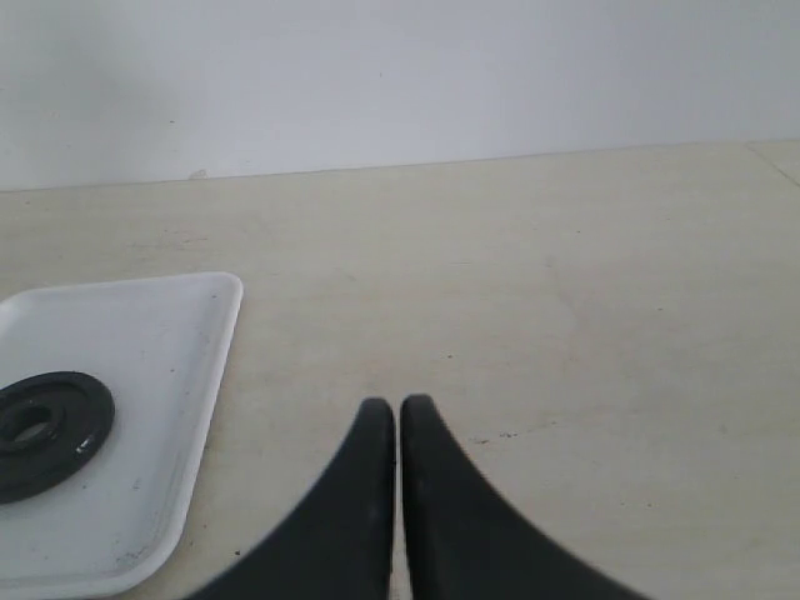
delta to the white tray at (x=93, y=536) (gripper frame) (cm; count right and down and forward as positive) = (-15.0, 16.0, 14.6)
